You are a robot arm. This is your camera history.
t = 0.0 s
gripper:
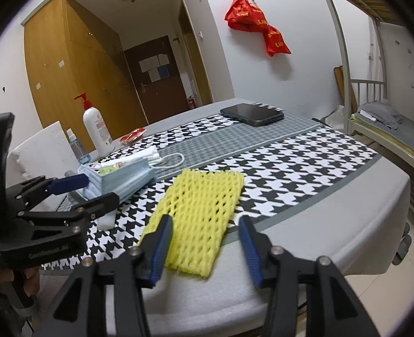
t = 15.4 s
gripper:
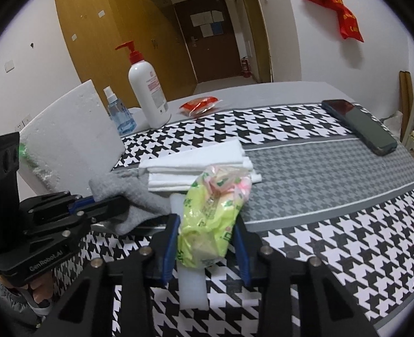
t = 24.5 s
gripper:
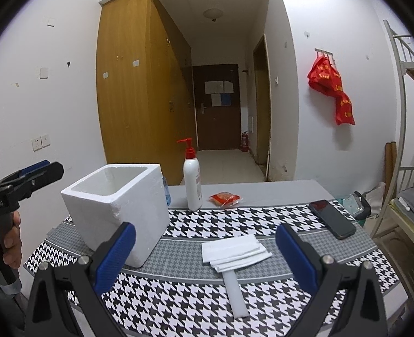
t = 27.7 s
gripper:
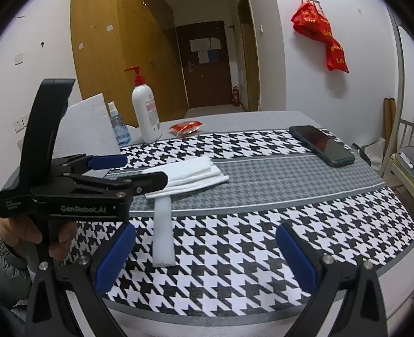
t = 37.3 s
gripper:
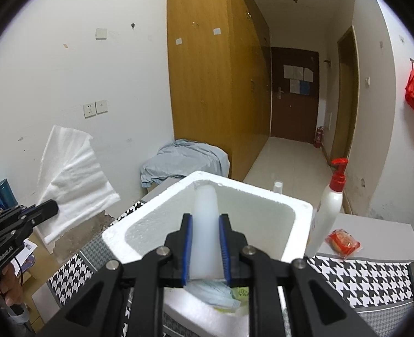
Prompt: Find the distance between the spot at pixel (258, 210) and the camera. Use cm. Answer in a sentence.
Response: From where the picture was taken, the spot at pixel (258, 210) is about 20.4 cm away.

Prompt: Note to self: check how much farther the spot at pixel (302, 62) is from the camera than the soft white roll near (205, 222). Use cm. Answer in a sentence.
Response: The front-to-back separation from the soft white roll near (205, 222) back to the spot at pixel (302, 62) is 242.4 cm.

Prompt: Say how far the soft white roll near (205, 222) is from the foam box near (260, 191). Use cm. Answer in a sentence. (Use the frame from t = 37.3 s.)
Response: From the soft white roll near (205, 222) to the foam box near (260, 191) it is 11.3 cm.

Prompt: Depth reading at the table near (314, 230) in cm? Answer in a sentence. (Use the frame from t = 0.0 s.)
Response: Along the camera's viewing axis, the table near (314, 230) is 10.5 cm out.

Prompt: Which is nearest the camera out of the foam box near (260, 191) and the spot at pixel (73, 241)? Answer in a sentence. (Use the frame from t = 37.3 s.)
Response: Of the spot at pixel (73, 241) and the foam box near (260, 191), the one nearer the lens is the foam box near (260, 191).

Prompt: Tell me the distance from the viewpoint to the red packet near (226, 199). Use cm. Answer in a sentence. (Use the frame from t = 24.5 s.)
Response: From the lens, the red packet near (226, 199) is about 47.1 cm away.

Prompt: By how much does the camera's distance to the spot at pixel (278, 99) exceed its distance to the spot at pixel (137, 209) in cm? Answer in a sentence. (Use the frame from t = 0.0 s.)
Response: From the viewpoint, the spot at pixel (278, 99) is farther than the spot at pixel (137, 209) by approximately 118.7 cm.

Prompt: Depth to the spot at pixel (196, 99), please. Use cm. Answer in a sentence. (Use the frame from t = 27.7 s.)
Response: From the lens, the spot at pixel (196, 99) is about 368.1 cm away.

